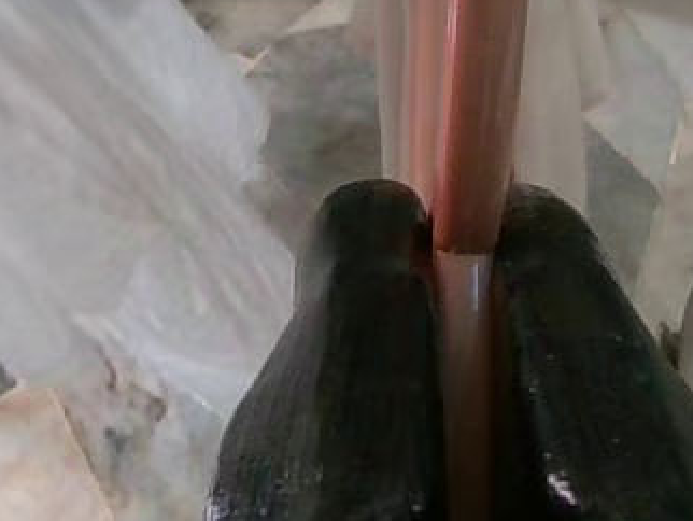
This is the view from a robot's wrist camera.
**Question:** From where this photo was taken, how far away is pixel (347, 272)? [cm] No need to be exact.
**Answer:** Maybe 7cm.

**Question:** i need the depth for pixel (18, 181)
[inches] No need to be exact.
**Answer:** About 18in.

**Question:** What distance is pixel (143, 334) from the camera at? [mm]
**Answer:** I'd estimate 586mm.

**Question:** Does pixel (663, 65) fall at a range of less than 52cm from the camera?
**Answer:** No.

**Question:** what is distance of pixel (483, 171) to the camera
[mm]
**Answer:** That's 78mm.

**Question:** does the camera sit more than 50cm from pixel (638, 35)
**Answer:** Yes.

